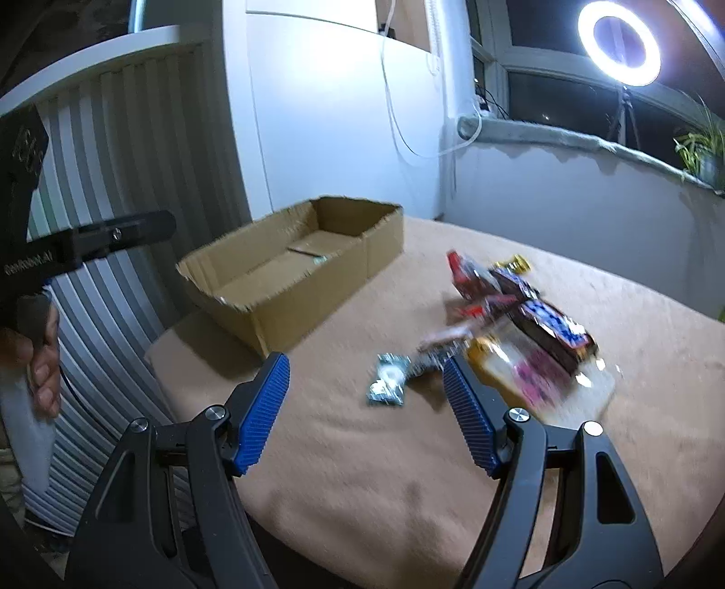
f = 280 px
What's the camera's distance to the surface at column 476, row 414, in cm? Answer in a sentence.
Relative to the camera, the surface at column 476, row 414 sits at a depth of 7.6 centimetres.
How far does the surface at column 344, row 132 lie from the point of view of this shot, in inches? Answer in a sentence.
In camera coordinates, the surface at column 344, row 132 has a depth of 17.6 inches.
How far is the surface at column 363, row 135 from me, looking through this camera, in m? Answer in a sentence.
The surface at column 363, row 135 has a depth from the camera of 0.487 metres.
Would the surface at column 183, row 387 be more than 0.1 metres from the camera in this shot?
yes
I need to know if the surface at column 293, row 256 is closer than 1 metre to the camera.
yes
